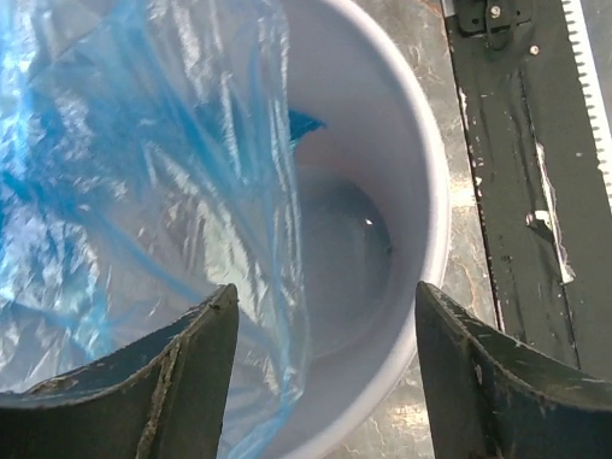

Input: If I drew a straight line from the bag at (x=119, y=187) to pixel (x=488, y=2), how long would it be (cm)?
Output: approx. 41.1 cm
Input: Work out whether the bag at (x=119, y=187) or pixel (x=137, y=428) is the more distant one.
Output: the bag at (x=119, y=187)
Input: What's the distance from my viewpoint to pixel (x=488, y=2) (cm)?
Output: approx. 45.6 cm
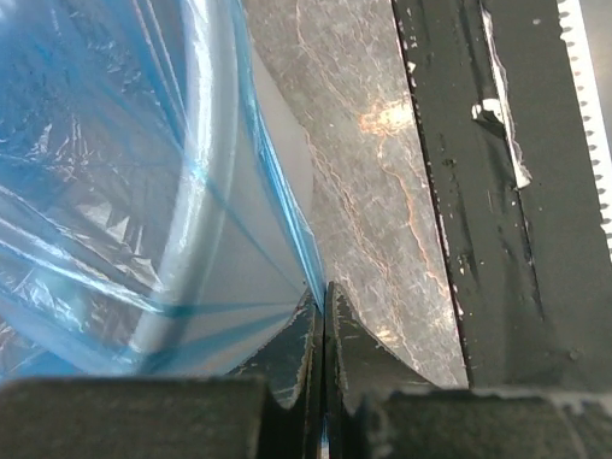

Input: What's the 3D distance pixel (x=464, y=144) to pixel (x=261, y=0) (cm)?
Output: approx. 19.5 cm
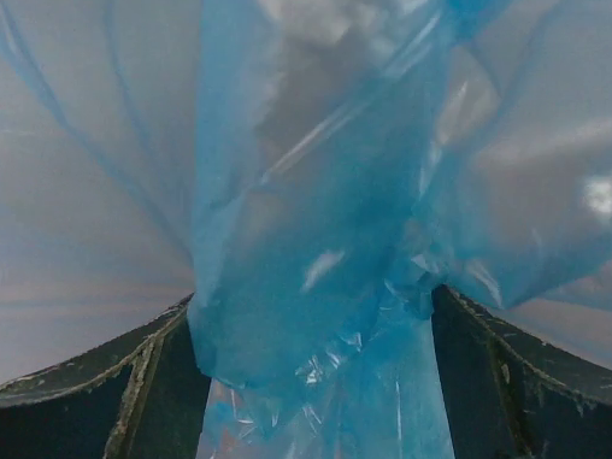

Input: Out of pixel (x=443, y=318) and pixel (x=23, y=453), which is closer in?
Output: pixel (x=23, y=453)
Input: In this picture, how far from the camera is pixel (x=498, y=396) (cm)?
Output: approx. 8.9 cm
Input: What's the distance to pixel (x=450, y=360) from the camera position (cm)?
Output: approx. 12.4 cm
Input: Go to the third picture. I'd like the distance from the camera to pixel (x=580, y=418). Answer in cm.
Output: approx. 6.0 cm
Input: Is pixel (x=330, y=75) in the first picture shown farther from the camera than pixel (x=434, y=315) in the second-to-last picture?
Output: no
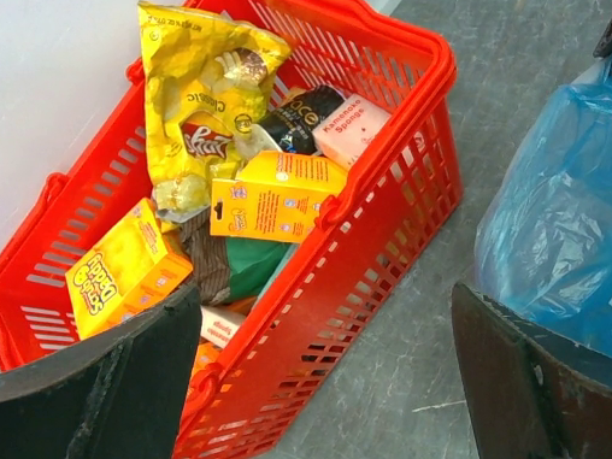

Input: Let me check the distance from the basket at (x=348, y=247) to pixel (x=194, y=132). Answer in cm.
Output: approx. 24.1 cm
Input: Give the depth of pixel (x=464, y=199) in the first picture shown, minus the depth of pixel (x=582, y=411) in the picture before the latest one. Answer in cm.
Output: 38.6 cm
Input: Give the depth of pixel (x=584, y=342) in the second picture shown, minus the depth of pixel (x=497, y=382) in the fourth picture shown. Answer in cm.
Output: 22.7 cm
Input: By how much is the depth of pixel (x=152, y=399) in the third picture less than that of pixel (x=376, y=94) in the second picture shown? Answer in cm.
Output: 26.9 cm
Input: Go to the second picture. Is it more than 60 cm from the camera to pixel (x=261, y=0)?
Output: no
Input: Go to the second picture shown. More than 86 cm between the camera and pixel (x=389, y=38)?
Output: no
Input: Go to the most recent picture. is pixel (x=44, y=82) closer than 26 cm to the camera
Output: no
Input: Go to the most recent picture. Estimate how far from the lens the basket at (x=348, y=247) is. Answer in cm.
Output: approx. 39.1 cm
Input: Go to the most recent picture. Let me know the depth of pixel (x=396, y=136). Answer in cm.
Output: approx. 32.7 cm
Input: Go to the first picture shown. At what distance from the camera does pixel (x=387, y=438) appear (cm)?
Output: approx. 42.7 cm
